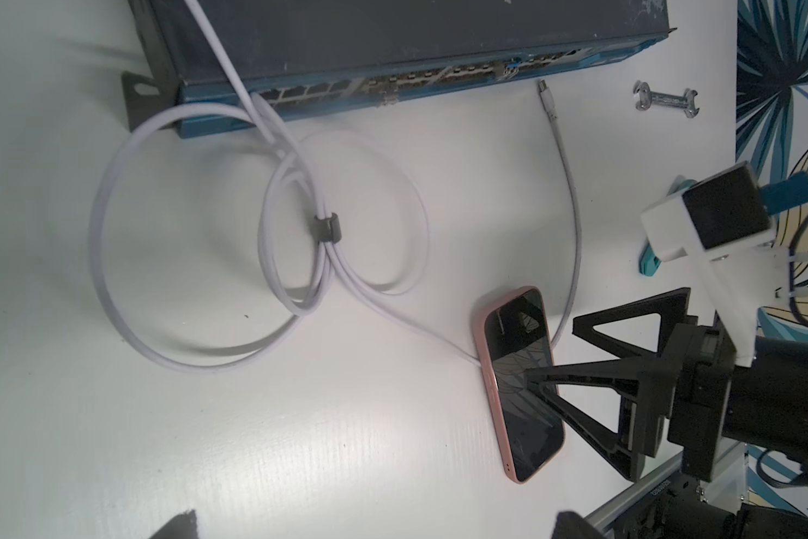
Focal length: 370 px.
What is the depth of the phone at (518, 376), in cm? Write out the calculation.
Physical span ≈ 14.9 cm
Opposite edges: (504, 296), (536, 471)
Span in pixels = √((536 - 504)² + (471 - 296)²) = 178 px
Depth = focal length · physical span / span in pixels = 370 · 14.9 / 178 = 31.0 cm
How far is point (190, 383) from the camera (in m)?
0.191
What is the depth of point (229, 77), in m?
0.153
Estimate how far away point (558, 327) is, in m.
0.346
